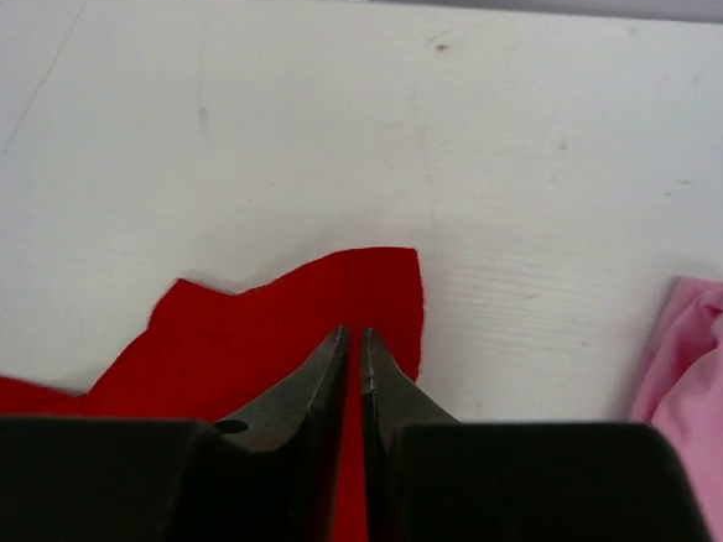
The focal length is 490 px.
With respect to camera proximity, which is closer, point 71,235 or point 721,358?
point 721,358

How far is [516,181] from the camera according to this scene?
0.249 m

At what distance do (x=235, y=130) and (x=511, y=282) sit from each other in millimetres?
167

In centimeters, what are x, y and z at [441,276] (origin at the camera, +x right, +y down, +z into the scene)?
(4.1, 0.3, 24.9)

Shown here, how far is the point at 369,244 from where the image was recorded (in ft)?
0.832

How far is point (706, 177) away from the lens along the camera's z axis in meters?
0.239

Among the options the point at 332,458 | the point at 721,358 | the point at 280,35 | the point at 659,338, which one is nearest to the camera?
the point at 332,458

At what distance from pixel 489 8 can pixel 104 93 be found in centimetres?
21.5

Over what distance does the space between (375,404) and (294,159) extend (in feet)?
0.638

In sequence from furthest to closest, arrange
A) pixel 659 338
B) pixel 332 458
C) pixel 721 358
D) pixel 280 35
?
pixel 280 35, pixel 659 338, pixel 721 358, pixel 332 458

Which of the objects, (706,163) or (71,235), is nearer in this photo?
(706,163)

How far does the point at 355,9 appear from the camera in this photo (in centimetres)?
26.0

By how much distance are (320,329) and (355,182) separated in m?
0.079

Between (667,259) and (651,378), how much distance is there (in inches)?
2.40

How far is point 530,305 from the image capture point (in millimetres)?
245

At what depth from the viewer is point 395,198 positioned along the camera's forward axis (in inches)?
9.97

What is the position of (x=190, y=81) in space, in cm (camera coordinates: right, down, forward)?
(-9.4, -10.4, 26.9)

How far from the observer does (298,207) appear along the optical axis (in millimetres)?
259

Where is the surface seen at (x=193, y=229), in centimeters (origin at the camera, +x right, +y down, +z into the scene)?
(-9.1, -2.2, 26.5)

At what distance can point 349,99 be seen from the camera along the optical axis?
10.17 inches

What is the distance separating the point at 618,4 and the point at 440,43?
0.307 feet

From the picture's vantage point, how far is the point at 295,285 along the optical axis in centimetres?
25.1
